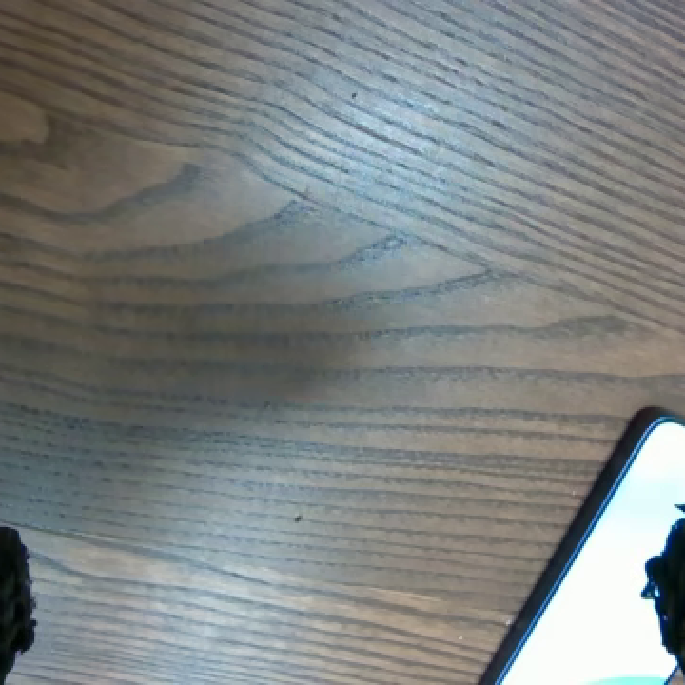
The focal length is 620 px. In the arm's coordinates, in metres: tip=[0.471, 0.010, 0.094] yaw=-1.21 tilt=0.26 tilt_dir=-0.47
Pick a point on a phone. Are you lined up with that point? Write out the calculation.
Phone: pixel (585, 640)
Going straight down, the gripper lands at: (263, 361)
Offset right in the picture ≈ 0.123 m
Offset up in the picture ≈ -0.119 m
Picture right, in the arm's axes = (cos(yaw), sin(yaw)) = (cos(-1.21), sin(-1.21)) = (0.353, -0.936)
Picture up, in the arm's axes = (-sin(yaw), cos(yaw)) = (0.936, 0.353)
Move = offset right · picture right + offset up · picture up = 0.123 · (0.353, -0.936) + (-0.119) · (0.936, 0.353) = (-0.068, -0.157) m
Goal = tip + move = (0.471, 0.010) + (-0.068, -0.157) = (0.403, -0.147) m
Length of the move = √((-0.068)² + (-0.157)²) = 0.171 m
Lined up (within 0.02 m)? 0.171 ≥ 0.02, so no
